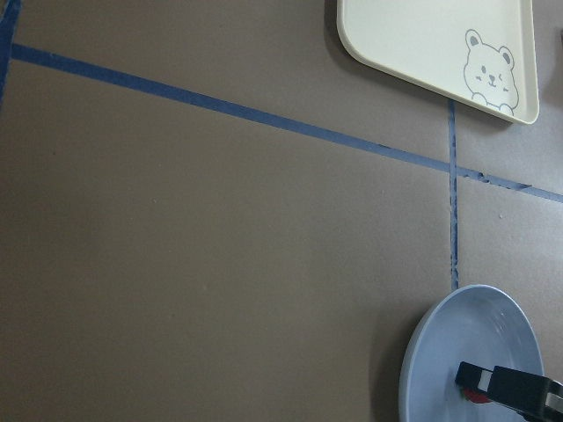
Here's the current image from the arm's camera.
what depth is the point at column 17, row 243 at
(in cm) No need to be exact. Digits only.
23
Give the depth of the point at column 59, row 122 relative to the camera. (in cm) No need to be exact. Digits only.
25
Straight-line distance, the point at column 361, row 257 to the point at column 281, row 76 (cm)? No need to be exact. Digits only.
17
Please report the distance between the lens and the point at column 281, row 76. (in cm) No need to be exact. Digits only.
34
